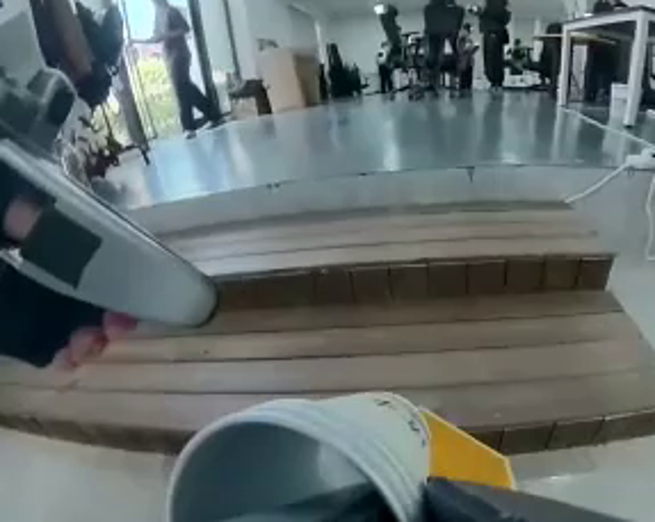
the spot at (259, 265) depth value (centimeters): 81.7
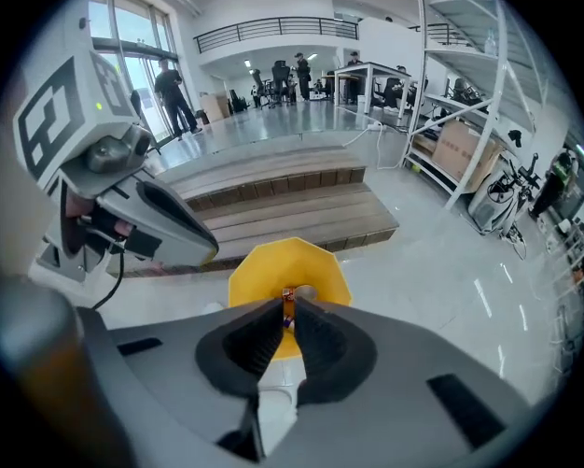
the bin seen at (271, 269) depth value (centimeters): 37.9
